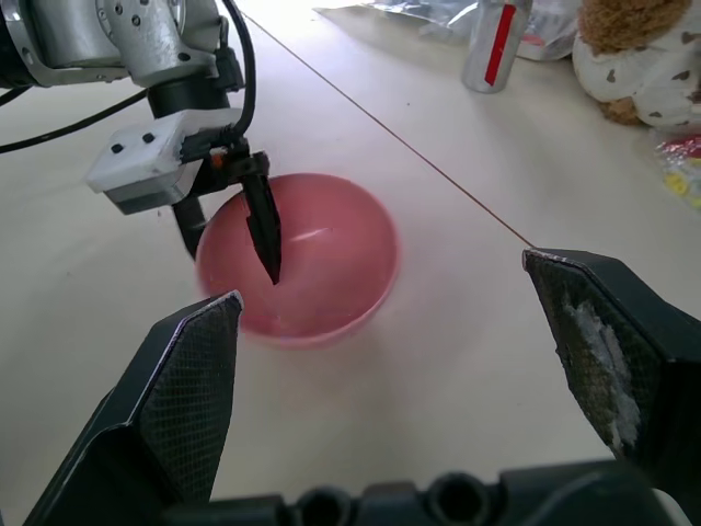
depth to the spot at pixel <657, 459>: 61 mm
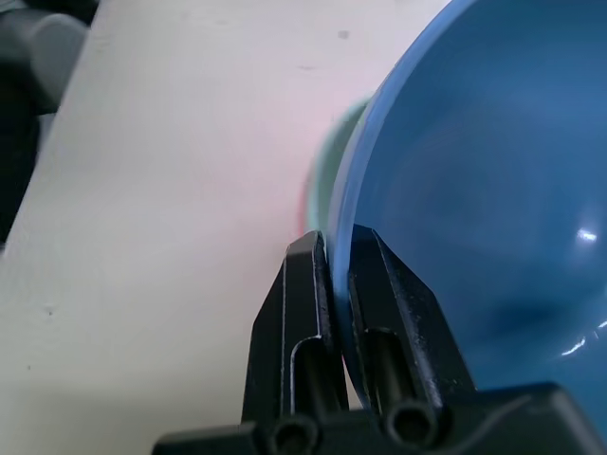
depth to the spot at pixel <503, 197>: 129 mm
